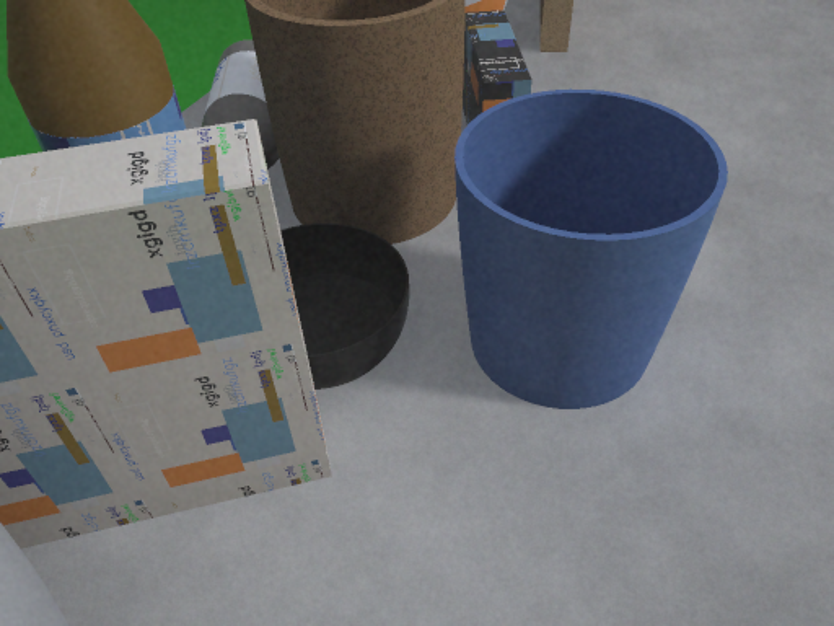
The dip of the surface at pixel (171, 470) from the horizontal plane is 90 deg.
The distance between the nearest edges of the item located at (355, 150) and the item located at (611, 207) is 4.5 centimeters.
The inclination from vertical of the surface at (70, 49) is 22 deg.
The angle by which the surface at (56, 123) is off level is 90 deg.
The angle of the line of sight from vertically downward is 45 deg.
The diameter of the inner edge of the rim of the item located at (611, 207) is 8.5 centimeters.
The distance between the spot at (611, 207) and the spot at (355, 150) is 11.3 centimeters.
